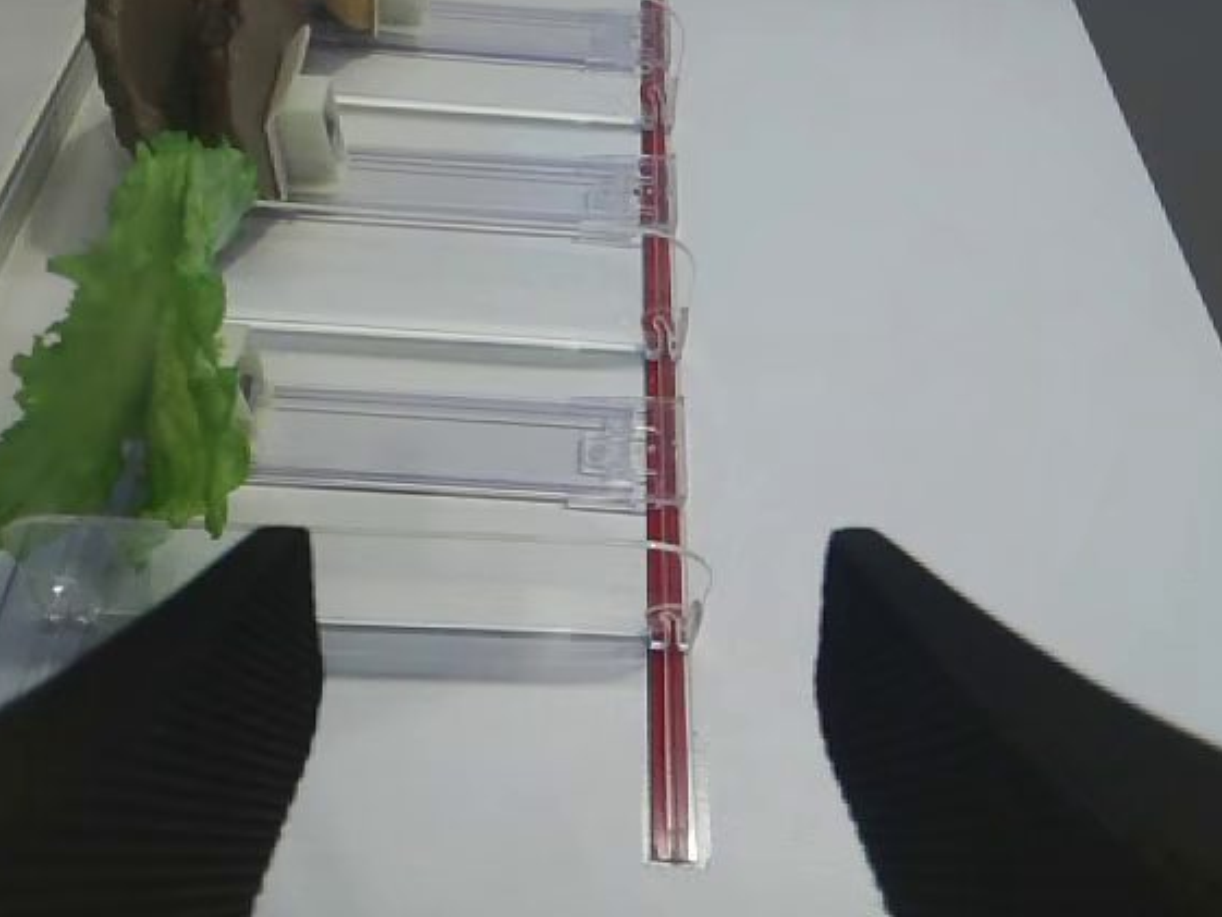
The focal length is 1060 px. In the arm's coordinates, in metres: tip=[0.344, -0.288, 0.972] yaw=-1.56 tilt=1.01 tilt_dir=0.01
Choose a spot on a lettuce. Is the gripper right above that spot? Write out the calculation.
Lettuce: pixel (127, 371)
Going straight down, the gripper lands at: (566, 883)
Error right in the image ≈ -0.109 m
Error up in the image ≈ 0.102 m
Image right, in the arm's axes = (cos(yaw), sin(yaw)) = (cos(-1.56), sin(-1.56)) = (0.011, -1.000)
Image up, in the arm's axes = (-sin(yaw), cos(yaw)) = (1.000, 0.011)
Move = error right * image right + error up * image up = -0.109 * (0.011, -1.000) + 0.102 * (1.000, 0.011) = (0.101, 0.110) m
New position = tip + move = (0.344, -0.288) + (0.101, 0.110) = (0.445, -0.178) m
Length of the move = sqrt(0.101^2 + 0.110^2) = 0.149 m
Lined up (within 0.02 m)? 0.149 >= 0.02, so no
